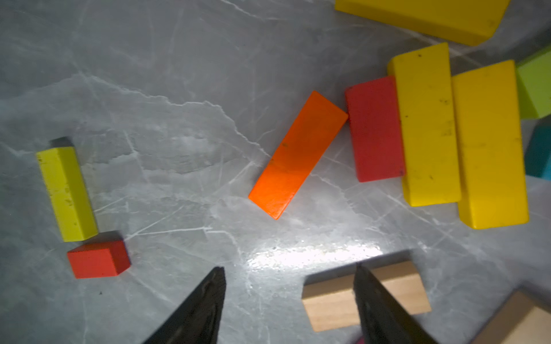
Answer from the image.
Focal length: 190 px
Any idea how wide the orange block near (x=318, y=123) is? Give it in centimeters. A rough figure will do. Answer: About 3 centimetres
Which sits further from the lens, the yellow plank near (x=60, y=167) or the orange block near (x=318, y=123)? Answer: The yellow plank
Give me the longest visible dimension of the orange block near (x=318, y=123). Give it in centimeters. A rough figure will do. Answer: About 9 centimetres
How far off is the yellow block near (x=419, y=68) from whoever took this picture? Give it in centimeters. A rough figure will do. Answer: About 12 centimetres
